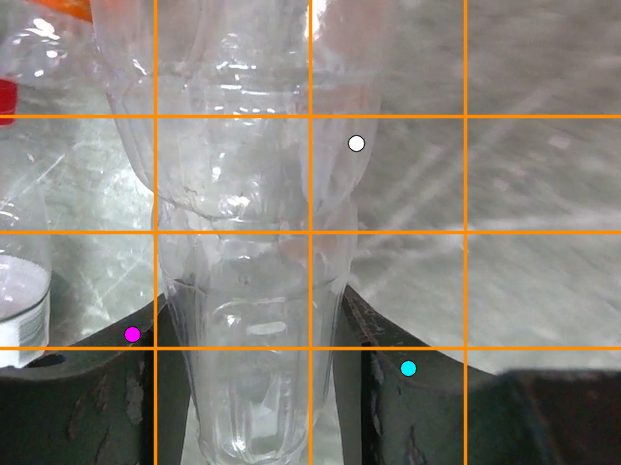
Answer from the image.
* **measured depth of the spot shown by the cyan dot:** 72 millimeters
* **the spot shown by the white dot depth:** 184 millimeters
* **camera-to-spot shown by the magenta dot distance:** 87 millimeters
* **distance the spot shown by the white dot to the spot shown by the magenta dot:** 128 millimeters
